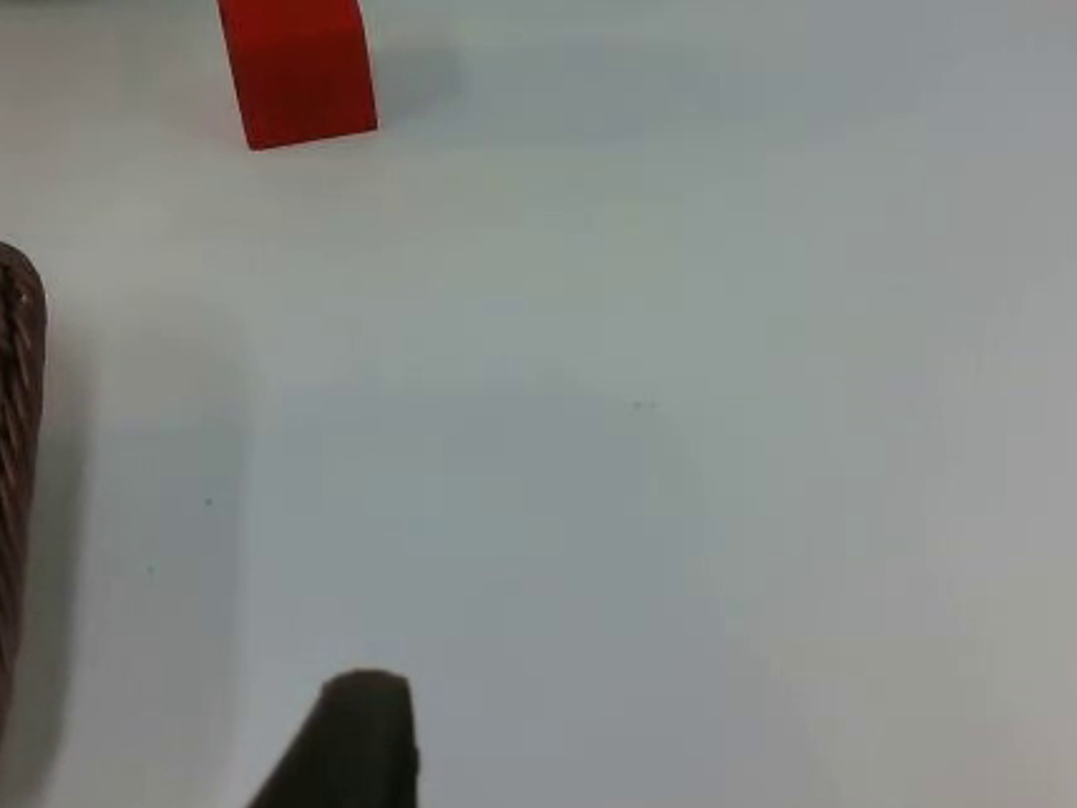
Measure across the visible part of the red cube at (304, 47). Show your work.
True span ≈ 4.7 cm
Opposite edges: (230, 61), (364, 36)
Apparent span = √((364 − 230)² + (61 − 36)²) = 136 px
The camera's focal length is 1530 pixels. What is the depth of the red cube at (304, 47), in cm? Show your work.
Distance = focal length × true span / apparent span = 1530 × 4.7 / 136 = 52.9 cm
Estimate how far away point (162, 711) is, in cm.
42.2
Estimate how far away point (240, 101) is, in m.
0.548
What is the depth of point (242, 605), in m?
0.443
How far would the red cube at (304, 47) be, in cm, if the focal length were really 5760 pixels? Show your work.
Distance = focal length × true span / apparent span = 5760 × 4.7 / 136 = 199.1 cm
